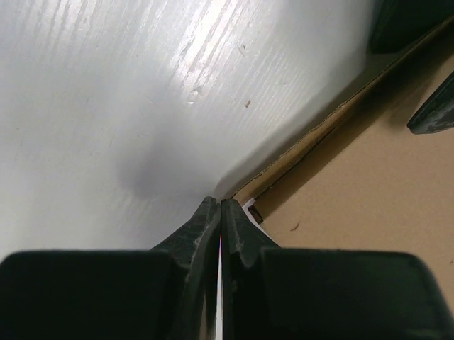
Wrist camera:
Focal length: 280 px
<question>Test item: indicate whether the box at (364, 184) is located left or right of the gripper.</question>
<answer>right</answer>
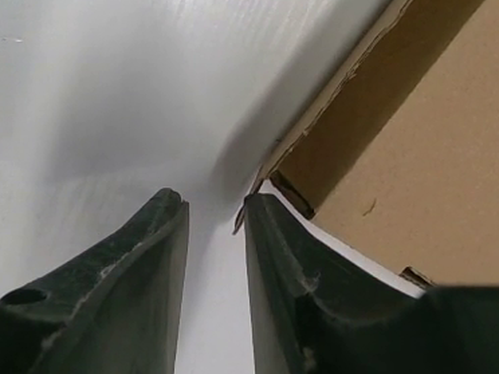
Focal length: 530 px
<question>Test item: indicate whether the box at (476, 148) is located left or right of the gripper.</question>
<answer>right</answer>
